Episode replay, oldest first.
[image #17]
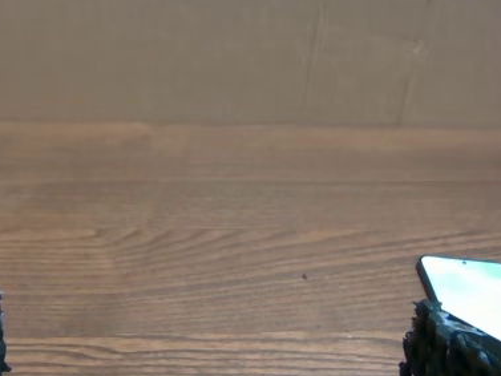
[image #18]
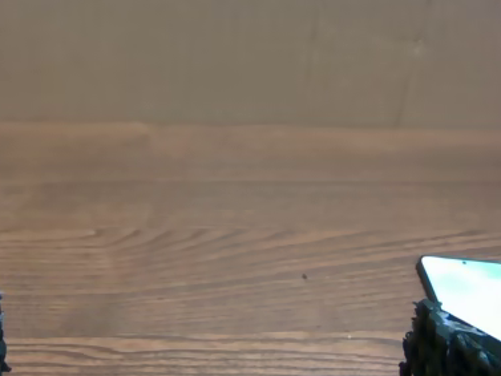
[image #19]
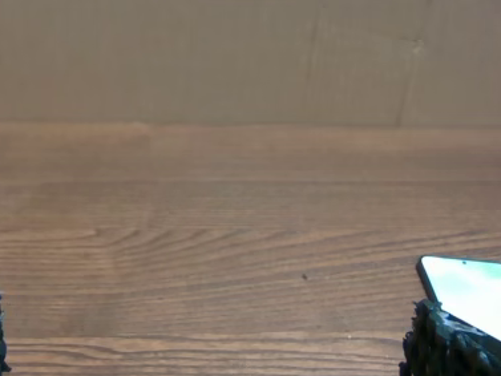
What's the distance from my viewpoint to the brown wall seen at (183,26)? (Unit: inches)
Measured from the camera, the brown wall seen at (183,26) is 20.9 in away.
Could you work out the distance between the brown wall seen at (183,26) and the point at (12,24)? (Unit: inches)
As the crow flies, the brown wall seen at (183,26) to the point at (12,24) is 8.3 in.
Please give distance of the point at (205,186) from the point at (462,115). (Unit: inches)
The direct distance between the point at (205,186) and the point at (462,115) works out to 16.4 in.
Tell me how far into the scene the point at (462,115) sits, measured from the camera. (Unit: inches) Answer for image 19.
From the lens, the point at (462,115) is about 25.6 in away.
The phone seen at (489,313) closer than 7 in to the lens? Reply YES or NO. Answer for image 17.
NO.
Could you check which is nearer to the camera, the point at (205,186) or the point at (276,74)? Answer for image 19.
Of the point at (276,74) and the point at (205,186), the one nearer the lens is the point at (205,186).
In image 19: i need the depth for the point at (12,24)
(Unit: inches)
The distance between the lens and the point at (12,24) is 19.7 in.
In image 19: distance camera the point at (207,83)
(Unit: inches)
The camera depth at the point at (207,83) is 22.5 in.
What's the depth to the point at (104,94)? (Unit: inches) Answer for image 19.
The point at (104,94) sits 22.0 in from the camera.
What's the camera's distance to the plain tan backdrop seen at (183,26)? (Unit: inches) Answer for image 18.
Along the camera's viewing axis, the plain tan backdrop seen at (183,26) is 20.9 in out.
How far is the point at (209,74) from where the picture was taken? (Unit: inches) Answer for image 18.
Looking through the camera, the point at (209,74) is about 22.3 in away.
